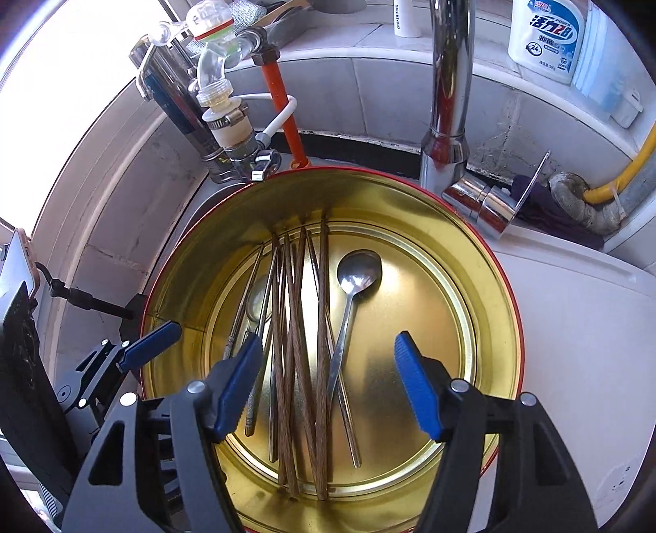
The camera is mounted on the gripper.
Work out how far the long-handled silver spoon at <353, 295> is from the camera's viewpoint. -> The camera is separated from the long-handled silver spoon at <353, 295> by 8.1 inches.
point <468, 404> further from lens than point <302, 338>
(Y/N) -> N
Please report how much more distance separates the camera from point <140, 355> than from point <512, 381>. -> Compared with point <512, 381>, point <140, 355> is farther from the lens by 1.5 inches.
